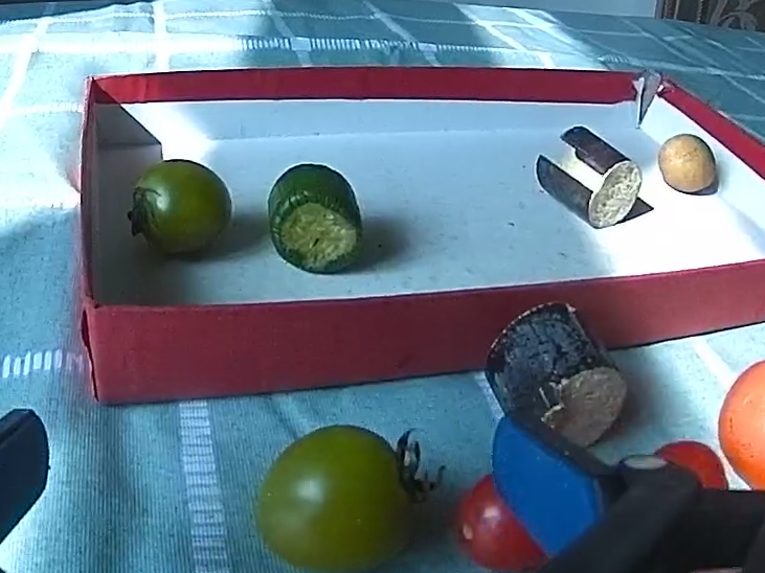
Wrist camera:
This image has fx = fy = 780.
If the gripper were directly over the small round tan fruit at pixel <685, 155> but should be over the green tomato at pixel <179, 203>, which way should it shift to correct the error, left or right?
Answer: left
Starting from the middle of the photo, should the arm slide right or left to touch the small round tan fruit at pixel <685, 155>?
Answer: right
